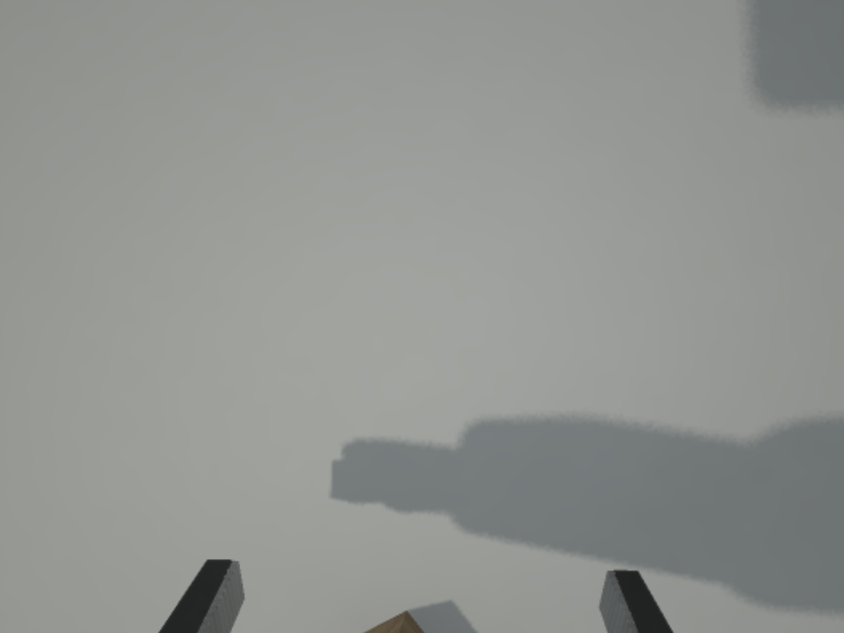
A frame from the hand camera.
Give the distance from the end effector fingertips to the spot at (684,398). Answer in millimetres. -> Estimated at 78 millimetres.
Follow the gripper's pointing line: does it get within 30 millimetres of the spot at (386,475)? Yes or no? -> Yes.
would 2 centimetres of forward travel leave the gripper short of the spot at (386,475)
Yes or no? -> Yes.
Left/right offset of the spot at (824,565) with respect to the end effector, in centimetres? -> Something like 10 centimetres right.
